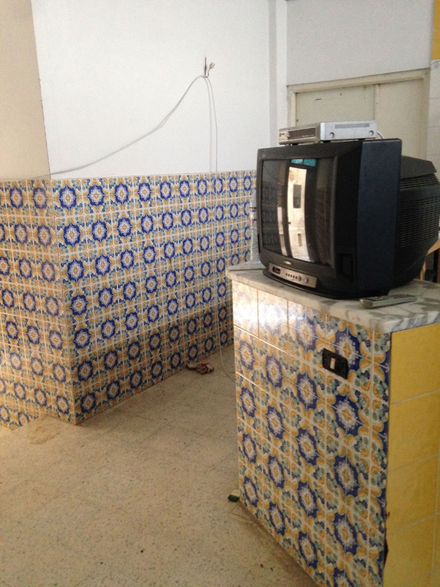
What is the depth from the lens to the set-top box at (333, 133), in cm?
196.8
